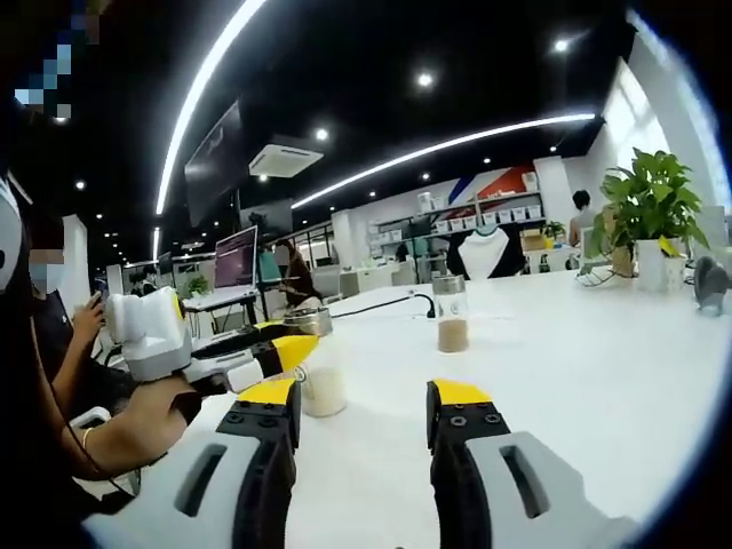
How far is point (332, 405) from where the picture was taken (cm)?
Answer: approximately 24.2 cm
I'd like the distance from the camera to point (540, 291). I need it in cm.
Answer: approximately 59.5 cm
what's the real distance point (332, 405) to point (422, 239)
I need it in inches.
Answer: approximately 159.4 in
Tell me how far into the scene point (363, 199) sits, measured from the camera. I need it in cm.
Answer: approximately 586.2 cm
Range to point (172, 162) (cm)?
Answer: approximately 205.2 cm
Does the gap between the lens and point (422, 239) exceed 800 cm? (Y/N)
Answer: N
